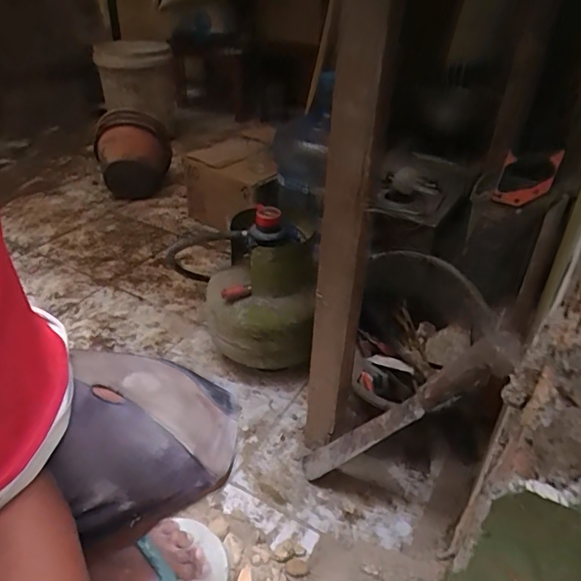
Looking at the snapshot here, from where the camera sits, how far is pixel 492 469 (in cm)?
54.6

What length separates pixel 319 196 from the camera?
1080 millimetres

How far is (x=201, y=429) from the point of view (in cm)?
37.4

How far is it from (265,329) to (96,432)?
0.573 m

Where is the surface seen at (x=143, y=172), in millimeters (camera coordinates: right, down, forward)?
(-488, -392, 1662)

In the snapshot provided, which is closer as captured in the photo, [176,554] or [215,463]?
[215,463]

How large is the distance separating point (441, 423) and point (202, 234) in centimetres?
90.4

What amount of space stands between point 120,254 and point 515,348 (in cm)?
111.7

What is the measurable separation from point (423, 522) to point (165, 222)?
111.5 cm

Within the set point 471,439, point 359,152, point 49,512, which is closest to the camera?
point 49,512

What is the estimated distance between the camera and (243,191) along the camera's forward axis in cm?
133.1

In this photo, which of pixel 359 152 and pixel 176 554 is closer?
pixel 359 152

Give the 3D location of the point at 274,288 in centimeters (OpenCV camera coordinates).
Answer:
(-2.8, -0.3, 88.8)

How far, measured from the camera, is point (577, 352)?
12.20 inches

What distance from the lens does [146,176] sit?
1.660 meters

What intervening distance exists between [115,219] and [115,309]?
0.473 m

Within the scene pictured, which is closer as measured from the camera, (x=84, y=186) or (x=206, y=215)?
(x=206, y=215)

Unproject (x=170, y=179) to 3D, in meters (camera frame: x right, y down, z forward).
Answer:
(-0.410, -0.380, 1.716)

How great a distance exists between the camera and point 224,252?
1386 millimetres

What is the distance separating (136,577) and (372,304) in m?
0.584

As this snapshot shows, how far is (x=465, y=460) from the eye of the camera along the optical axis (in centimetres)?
87.9

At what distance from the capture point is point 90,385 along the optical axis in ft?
1.213

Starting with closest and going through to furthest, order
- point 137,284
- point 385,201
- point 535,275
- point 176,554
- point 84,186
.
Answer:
point 176,554
point 535,275
point 137,284
point 385,201
point 84,186
